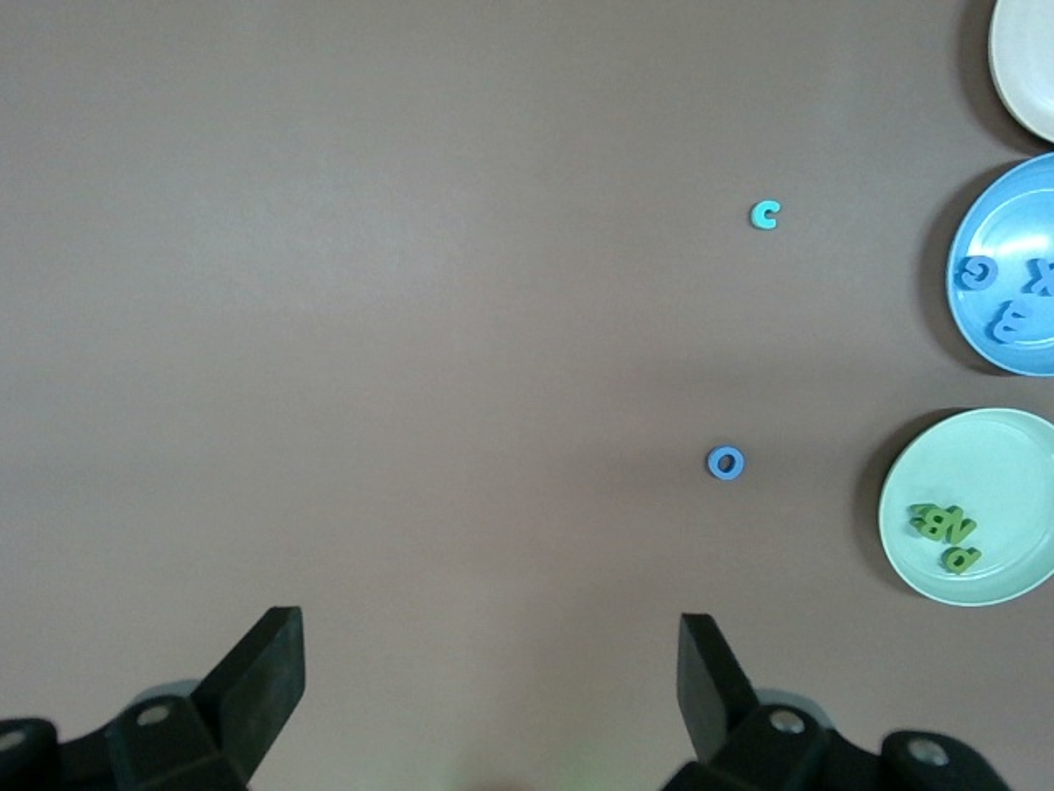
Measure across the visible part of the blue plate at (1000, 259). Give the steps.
Physical size ≈ 16.8 cm
Edges: (1000, 178), (1000, 366)
Apparent size = 366 - 178 = 188 px
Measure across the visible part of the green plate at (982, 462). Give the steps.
Physical size ≈ 19.5 cm
Edges: (965, 412), (965, 605)
Apparent size = 605 - 412 = 193 px
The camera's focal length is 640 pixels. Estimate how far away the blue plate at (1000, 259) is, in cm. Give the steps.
Distance from the camera = focal length · physical size / apparent size = 640 · 16.8 / 188 = 57.2 cm
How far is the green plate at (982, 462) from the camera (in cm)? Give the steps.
Distance from the camera = focal length · physical size / apparent size = 640 · 19.5 / 193 = 64.7 cm
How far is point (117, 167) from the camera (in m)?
0.581
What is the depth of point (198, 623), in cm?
65.9
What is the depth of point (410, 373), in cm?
61.3
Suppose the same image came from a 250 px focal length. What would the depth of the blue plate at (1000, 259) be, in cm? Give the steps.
Distance from the camera = focal length · physical size / apparent size = 250 · 16.8 / 188 = 22.3 cm
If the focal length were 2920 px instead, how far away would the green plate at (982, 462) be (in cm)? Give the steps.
Distance from the camera = focal length · physical size / apparent size = 2920 · 19.5 / 193 = 295.0 cm
